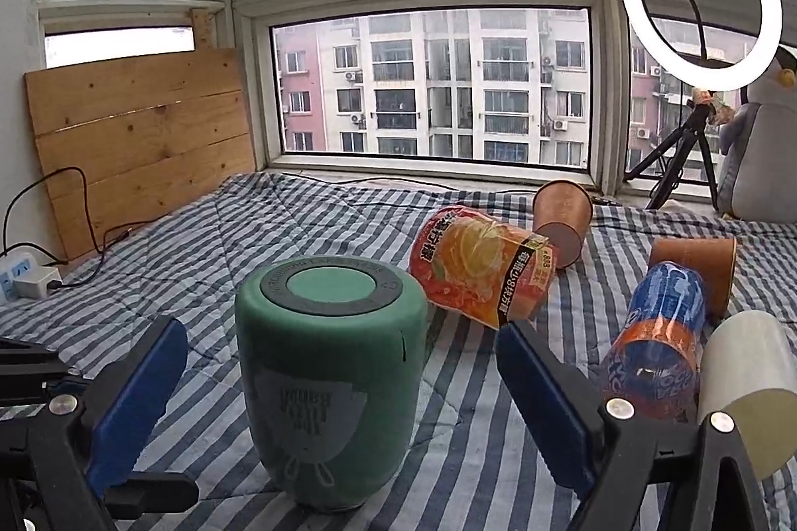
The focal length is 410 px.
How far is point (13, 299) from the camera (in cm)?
38.3
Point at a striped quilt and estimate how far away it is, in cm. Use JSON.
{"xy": [465, 525], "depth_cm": 14.8}
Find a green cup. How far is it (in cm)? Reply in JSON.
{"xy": [332, 333], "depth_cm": 12.5}
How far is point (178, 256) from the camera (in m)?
0.47
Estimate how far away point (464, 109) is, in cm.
73.2
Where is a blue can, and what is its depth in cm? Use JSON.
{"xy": [649, 366], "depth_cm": 16.9}
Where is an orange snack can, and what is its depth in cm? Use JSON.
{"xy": [476, 265], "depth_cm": 28.5}
